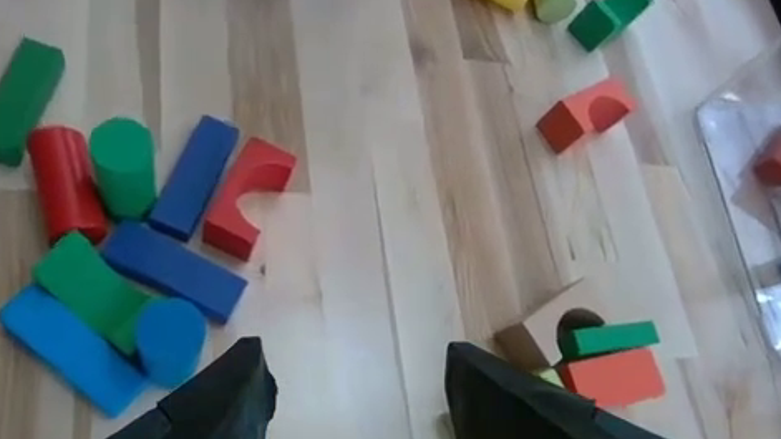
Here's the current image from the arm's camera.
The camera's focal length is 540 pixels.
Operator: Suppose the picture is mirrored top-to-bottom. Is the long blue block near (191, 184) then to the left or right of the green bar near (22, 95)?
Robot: right
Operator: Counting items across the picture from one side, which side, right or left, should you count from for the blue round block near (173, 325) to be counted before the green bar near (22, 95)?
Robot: right
